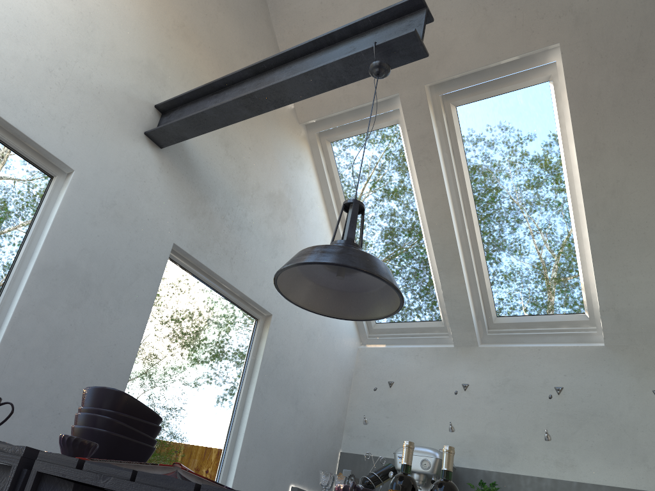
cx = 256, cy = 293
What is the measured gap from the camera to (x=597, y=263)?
3459 mm

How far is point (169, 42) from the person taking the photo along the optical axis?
3.28 metres

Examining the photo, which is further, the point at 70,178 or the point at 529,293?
the point at 529,293

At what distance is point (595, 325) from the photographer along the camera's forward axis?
12.2 feet

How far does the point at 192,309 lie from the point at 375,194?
1848 mm

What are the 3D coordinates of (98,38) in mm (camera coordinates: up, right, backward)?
(1315, -810, -2888)

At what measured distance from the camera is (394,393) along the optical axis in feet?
14.2

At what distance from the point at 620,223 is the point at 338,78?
2080 mm

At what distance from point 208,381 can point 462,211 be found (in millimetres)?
2124

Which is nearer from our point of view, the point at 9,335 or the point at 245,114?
the point at 9,335

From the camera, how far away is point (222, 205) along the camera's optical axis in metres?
3.53

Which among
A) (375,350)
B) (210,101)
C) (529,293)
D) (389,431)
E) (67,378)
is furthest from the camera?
(375,350)

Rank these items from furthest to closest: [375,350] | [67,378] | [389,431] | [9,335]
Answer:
[375,350] → [389,431] → [67,378] → [9,335]

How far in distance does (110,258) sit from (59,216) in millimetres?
337

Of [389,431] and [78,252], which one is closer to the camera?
[78,252]

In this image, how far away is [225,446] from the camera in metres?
3.50

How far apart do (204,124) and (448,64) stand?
67.9 inches

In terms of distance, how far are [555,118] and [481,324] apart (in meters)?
1.48

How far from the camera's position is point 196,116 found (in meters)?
2.84

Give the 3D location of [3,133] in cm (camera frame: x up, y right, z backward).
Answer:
(71, -114, -251)

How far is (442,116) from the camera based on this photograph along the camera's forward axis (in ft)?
12.3

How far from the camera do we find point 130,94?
302 centimetres

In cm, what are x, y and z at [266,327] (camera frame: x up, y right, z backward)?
(-23, 5, -383)
